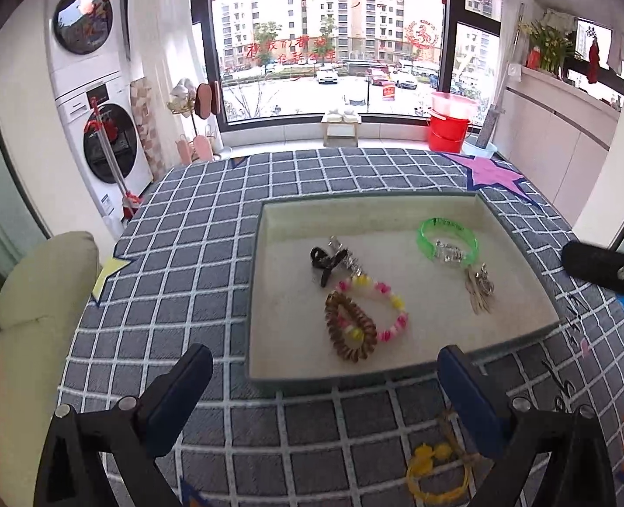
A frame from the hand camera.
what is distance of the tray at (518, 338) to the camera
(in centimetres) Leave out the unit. 16.4
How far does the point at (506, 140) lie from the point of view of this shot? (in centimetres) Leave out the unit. 155.4
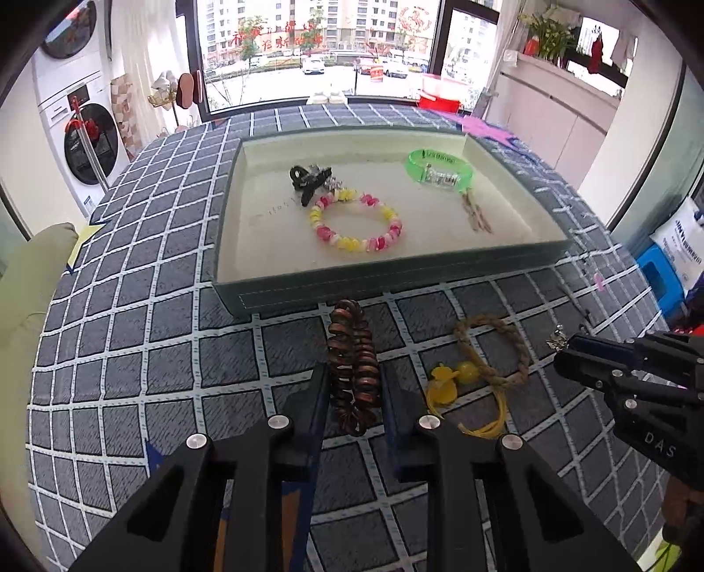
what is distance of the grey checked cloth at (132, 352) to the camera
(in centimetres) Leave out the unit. 13.9
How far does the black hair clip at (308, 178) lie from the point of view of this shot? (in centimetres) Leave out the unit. 21.5
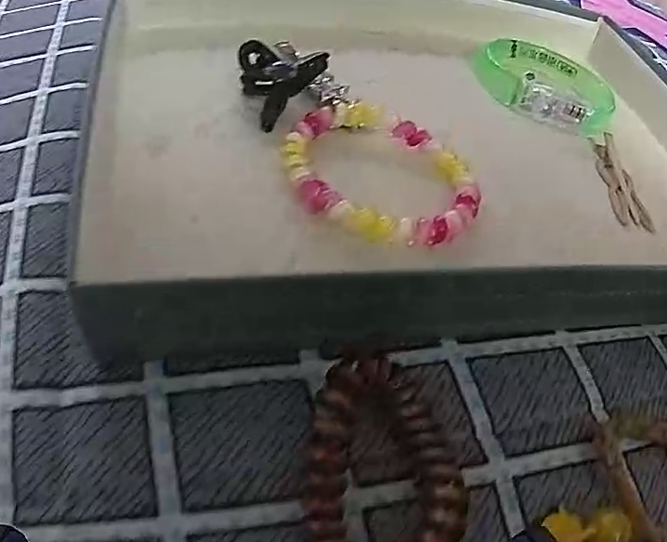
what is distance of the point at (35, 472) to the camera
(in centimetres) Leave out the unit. 12.1
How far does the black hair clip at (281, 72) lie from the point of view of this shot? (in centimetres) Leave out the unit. 21.5
